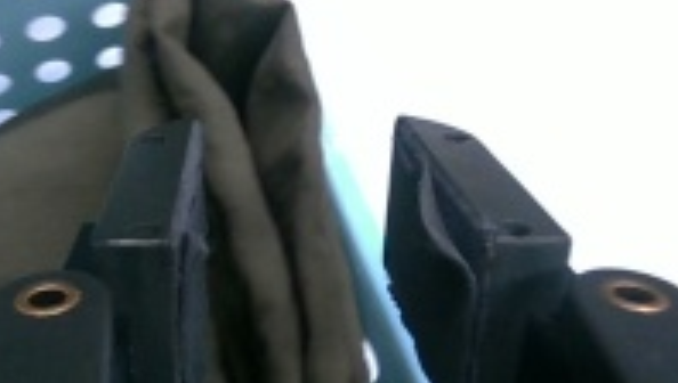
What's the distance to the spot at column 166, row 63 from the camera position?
5.9 in
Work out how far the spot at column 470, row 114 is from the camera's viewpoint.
9.9 in
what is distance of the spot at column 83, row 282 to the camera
2.9 in
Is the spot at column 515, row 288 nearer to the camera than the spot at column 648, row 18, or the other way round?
The spot at column 515, row 288
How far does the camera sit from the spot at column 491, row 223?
3.3 in
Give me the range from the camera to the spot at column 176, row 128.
4.2 in
